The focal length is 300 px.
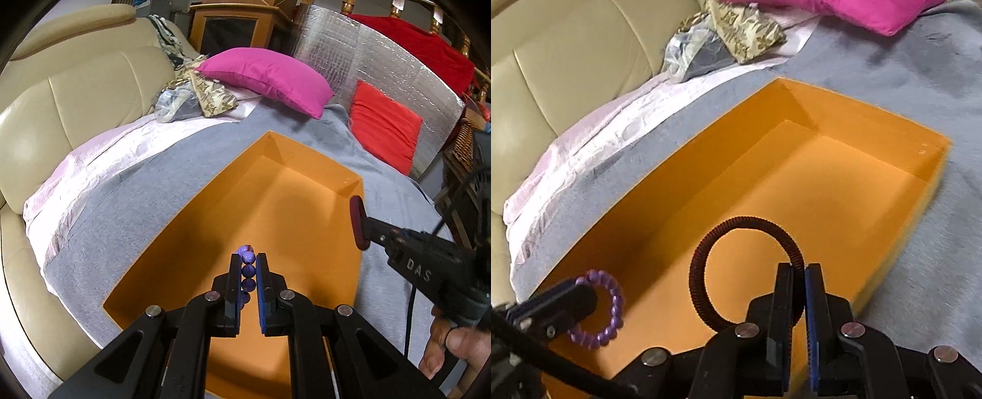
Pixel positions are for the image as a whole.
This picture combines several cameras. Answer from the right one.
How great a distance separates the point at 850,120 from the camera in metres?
0.274

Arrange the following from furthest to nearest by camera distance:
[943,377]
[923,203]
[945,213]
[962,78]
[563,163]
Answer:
[563,163], [962,78], [945,213], [923,203], [943,377]

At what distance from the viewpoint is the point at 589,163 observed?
0.419 m

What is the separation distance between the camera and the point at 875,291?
0.204 metres

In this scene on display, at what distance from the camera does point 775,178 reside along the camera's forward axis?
296mm

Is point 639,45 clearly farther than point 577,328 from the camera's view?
Yes

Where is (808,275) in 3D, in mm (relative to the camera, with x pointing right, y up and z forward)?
(27, -29, 108)

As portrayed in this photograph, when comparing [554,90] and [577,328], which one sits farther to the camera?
[554,90]

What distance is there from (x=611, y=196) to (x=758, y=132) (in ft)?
0.654

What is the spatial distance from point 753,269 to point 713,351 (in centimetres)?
17.1

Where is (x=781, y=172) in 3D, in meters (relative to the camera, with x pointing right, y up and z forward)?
(0.045, 0.027, 0.298)

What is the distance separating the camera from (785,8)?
49.2cm

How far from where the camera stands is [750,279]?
0.771ft

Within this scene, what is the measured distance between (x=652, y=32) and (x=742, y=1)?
20.7 cm

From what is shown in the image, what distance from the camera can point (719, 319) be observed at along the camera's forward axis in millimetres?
109

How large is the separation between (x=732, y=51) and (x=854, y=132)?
14.20 inches

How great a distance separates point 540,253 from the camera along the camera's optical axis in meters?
0.348
